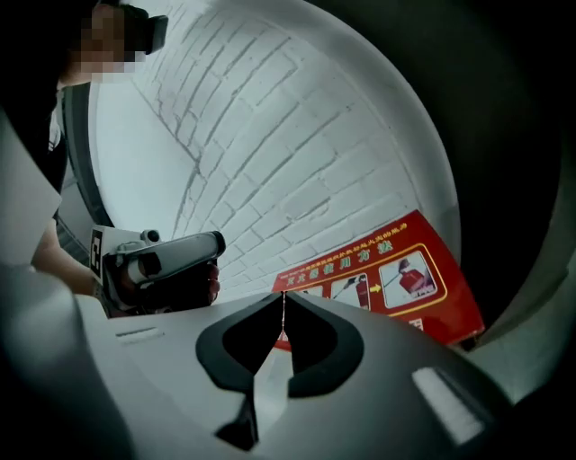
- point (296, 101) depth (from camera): 20.3 cm.
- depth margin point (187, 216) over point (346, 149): 24.8 cm.
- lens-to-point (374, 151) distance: 21.5 cm.
